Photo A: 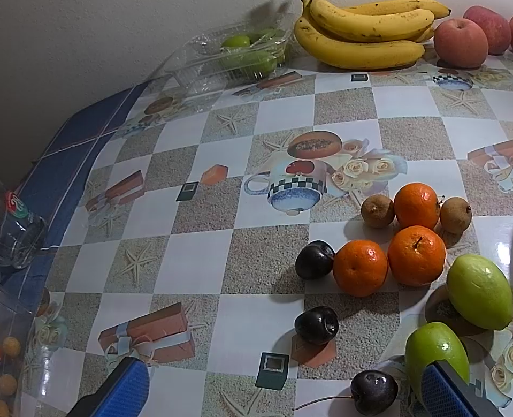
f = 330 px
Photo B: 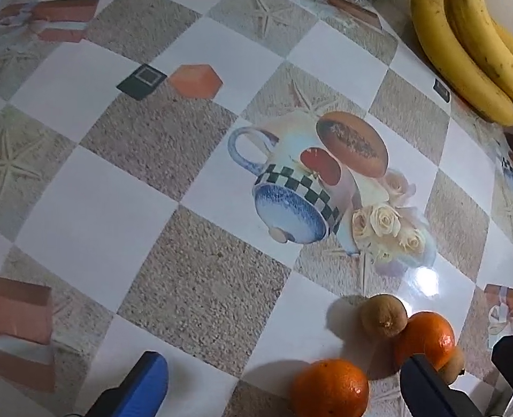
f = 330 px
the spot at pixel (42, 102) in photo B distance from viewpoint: 6.1 in.
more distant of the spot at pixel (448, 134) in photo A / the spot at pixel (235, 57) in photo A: The spot at pixel (235, 57) in photo A.
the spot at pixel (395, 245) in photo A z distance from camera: 7.7 in.
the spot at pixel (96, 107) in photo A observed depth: 24.6 in.
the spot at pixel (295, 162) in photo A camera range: 12.2 in.
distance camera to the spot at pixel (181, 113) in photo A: 17.3 in.
